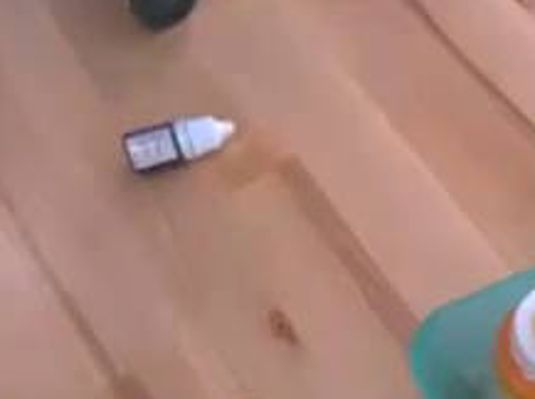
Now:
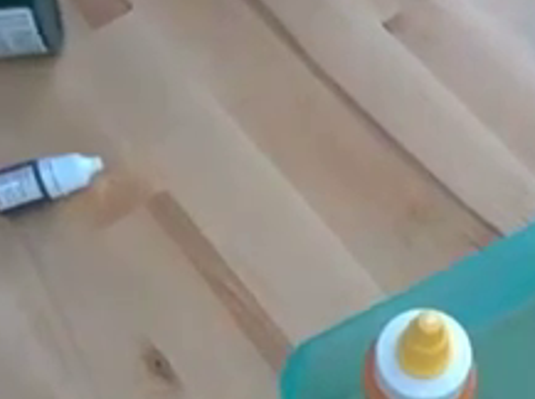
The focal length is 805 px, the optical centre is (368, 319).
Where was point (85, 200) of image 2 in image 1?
[217, 163]
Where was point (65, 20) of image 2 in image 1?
out of view
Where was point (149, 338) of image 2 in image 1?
[274, 300]
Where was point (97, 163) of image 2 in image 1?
[229, 127]
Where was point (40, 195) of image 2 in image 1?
[175, 156]
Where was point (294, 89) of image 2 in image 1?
[423, 60]
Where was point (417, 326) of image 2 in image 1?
out of view
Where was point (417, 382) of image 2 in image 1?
out of view
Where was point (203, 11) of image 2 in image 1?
out of view
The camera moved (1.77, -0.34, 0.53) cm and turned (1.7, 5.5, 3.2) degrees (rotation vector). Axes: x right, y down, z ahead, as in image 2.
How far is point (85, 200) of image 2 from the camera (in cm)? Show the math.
In image 1: (217, 163)
Lens distortion: small
Without the rotation = (217, 163) rotated by (-1.7, -5.5, -3.2) degrees = (128, 195)
Parallax in x = 128 - 85 = 43 px
Pixels from centre = 128 - 368 = -240 px
Depth = (focal length * move right - pixels from centre * move ahead) / parallax = (805 * 1.77 - (-240) * 0.53) / 43 = (1424.85 - (-127.2)) / 43 = 1552.05 / 43 = 36.1 cm
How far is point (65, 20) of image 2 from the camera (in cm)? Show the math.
In image 1: out of view, so can't triangulate
Depth by eye ~ 39.5 cm
